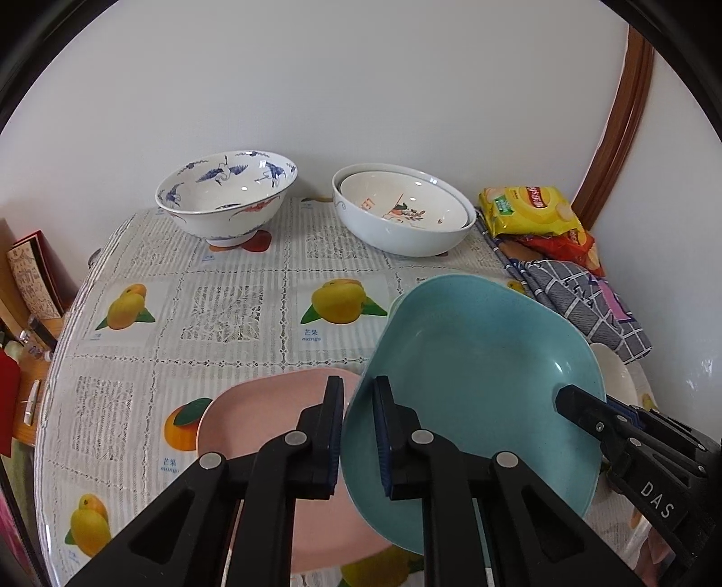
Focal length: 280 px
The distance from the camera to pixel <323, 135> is 36 cm.
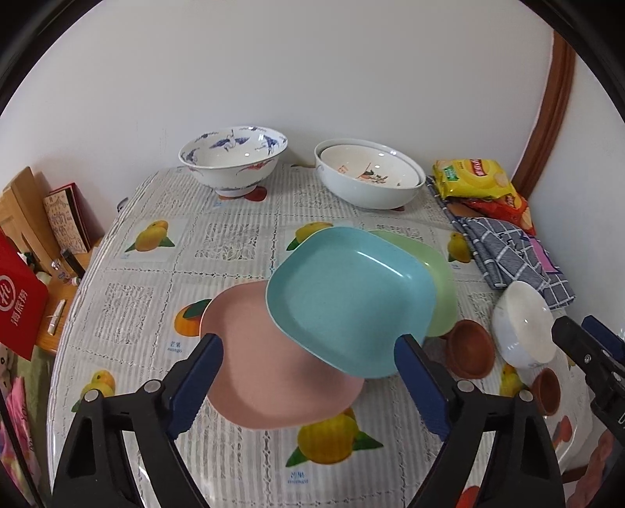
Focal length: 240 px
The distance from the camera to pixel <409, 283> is 23 cm.
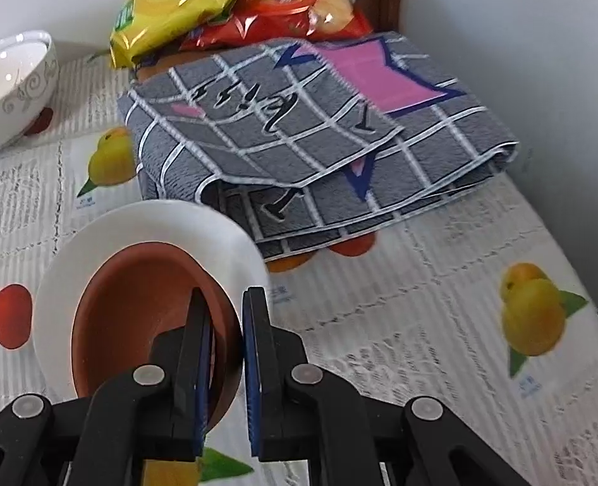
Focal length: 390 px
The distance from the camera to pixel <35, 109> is 30 cm.
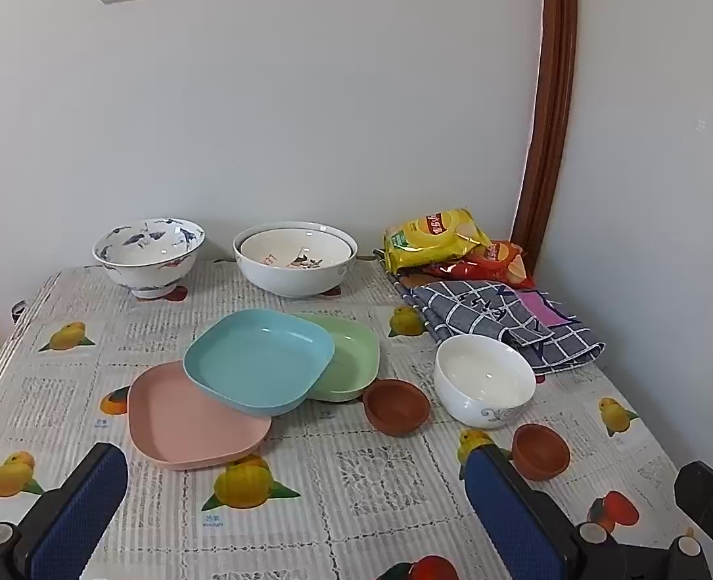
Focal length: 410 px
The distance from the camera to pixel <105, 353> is 44 cm.
